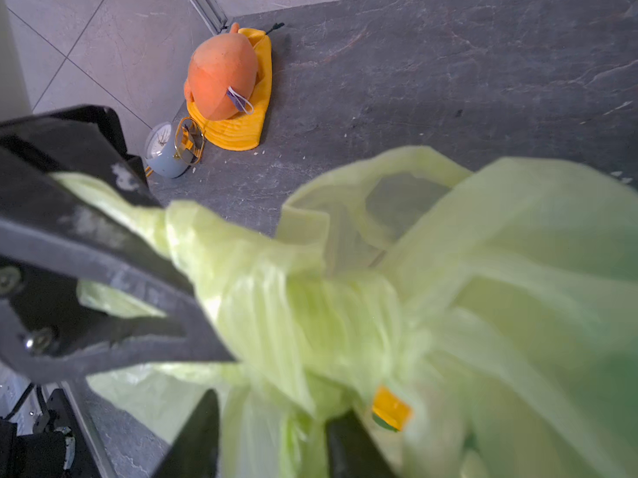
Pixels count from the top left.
The estimated depth of the point at column 164, row 140 from the camera is 45.6 centimeters.
Of the point at column 346, row 30 and the point at column 514, row 119, the shallower in depth is the point at column 514, row 119.
The point at column 92, row 208 lies at roughly 6.4 centimeters from the camera.
The point at column 554, row 23 has a depth from the camera of 31.6 centimeters.
The estimated depth of the point at column 467, row 150 from the camera is 30.6 centimeters.
Measured from the camera, the point at column 41, row 167 is 7.1 centimeters away.
